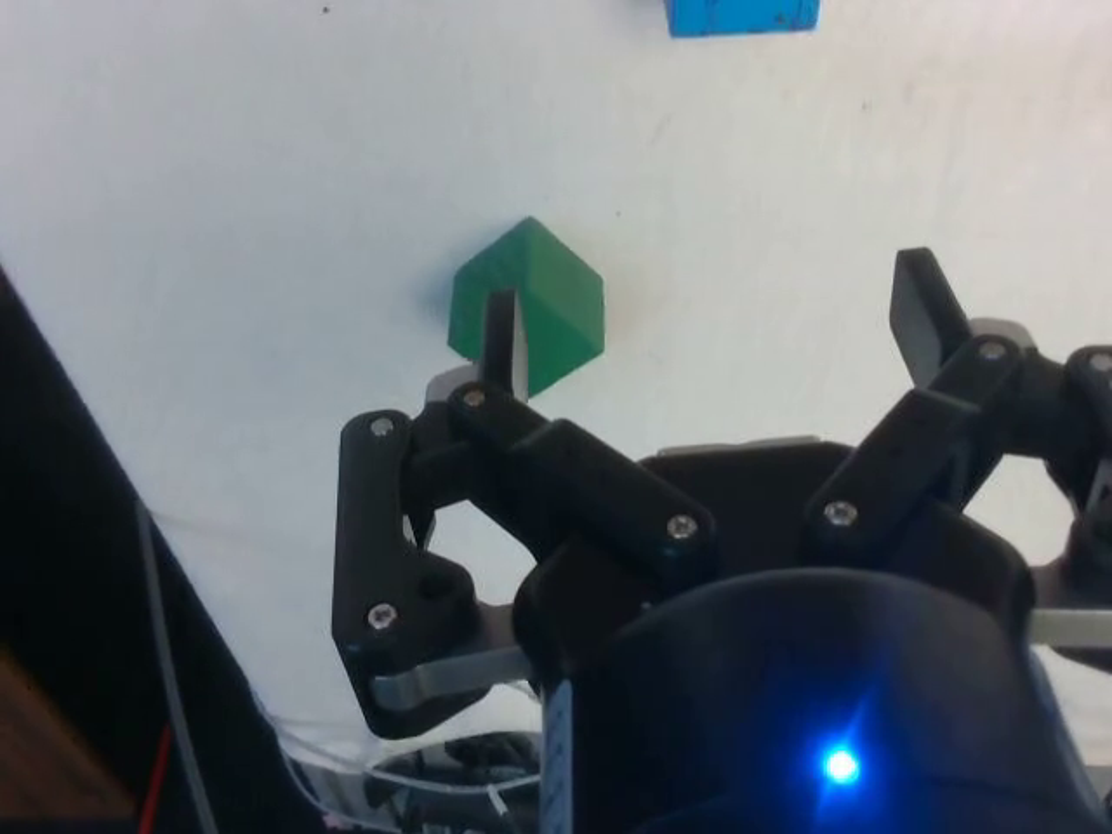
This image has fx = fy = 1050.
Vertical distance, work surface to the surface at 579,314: 37 millimeters
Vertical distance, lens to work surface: 386 millimeters
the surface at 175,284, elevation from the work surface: 0 millimeters
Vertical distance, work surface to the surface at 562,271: 19 millimeters
